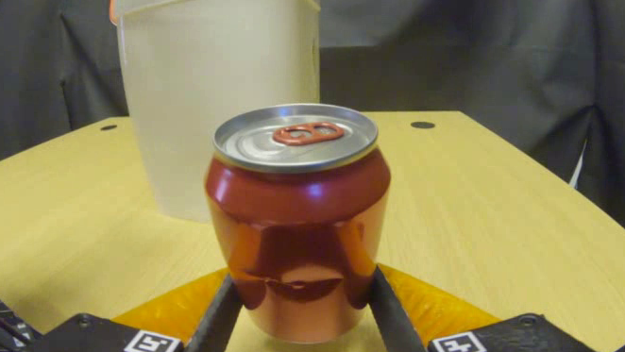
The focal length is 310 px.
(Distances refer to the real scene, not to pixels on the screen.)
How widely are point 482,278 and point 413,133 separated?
426mm

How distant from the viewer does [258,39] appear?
0.22 meters

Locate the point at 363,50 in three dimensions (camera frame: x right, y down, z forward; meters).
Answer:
(0.128, -0.345, 0.671)

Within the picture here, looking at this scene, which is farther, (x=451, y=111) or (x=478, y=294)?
(x=451, y=111)

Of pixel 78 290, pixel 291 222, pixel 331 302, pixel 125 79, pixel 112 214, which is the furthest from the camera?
pixel 112 214

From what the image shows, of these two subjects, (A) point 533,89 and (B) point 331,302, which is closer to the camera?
(B) point 331,302

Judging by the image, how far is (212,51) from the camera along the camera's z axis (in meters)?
0.23

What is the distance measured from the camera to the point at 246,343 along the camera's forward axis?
16.7 centimetres

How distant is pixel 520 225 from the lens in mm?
256

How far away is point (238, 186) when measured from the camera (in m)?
0.09

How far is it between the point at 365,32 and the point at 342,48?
76 mm

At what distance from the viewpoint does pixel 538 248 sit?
0.22 meters

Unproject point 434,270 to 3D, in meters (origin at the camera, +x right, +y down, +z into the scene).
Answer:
(0.099, 0.090, 0.222)

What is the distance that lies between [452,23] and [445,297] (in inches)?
28.73

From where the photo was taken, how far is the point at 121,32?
0.22 metres

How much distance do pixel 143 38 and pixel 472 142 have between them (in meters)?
0.54

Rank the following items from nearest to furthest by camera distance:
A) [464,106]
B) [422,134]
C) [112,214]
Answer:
[112,214]
[422,134]
[464,106]

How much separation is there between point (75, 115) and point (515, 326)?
1397 millimetres

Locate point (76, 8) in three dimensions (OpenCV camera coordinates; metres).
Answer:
(-0.961, -0.719, 0.732)

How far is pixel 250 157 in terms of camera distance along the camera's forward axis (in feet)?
0.27

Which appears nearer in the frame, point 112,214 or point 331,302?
point 331,302

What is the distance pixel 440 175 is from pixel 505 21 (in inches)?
21.49

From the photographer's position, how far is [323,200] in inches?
3.26
